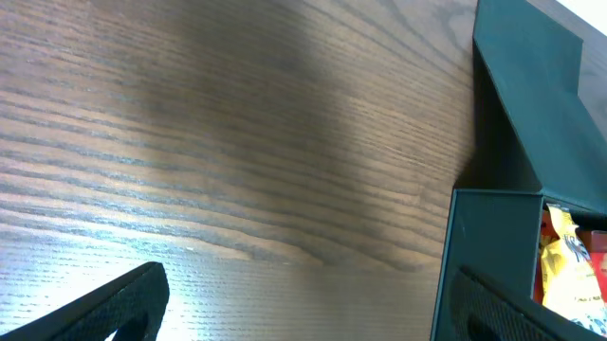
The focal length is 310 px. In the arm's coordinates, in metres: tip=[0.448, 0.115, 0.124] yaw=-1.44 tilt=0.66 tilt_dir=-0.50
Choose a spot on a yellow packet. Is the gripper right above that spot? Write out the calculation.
Yellow packet: at (572, 292)
Spot straight below the gripper: (225, 227)
Error right in the image ≈ 0.250 m
Error up in the image ≈ -0.050 m
Image right, in the arm's axes = (cos(yaw), sin(yaw)) = (cos(-1.44), sin(-1.44)) = (0.130, -0.991)
Image up, in the arm's axes = (-sin(yaw), cos(yaw)) = (0.991, 0.130)
Move = error right × image right + error up × image up = 0.250 × (0.130, -0.991) + (-0.050) × (0.991, 0.130) = (-0.017, -0.254) m
Goal = tip + move = (0.448, 0.115) + (-0.017, -0.254) = (0.431, -0.139) m
Length of the move = √((-0.017)² + (-0.254)²) = 0.255 m
Lined up (within 0.02 m)? 0.255 ≥ 0.02, so no
